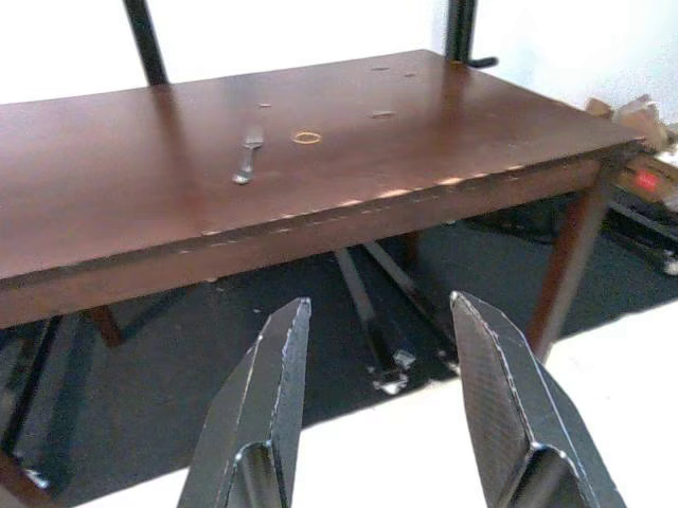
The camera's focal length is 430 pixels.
sensor-to-surface at (247, 189) distance = 54 cm.
more distant of the surface at (114, 292) / the surface at (395, 277) = The surface at (395, 277).
farther item, the surface at (96, 488) vs the surface at (574, 177) = The surface at (96, 488).
the surface at (409, 307) distance from viewpoint = 113 cm.
distance camera to the surface at (617, 151) = 61 cm.
the surface at (96, 488)–the surface at (247, 189) distance = 75 cm.
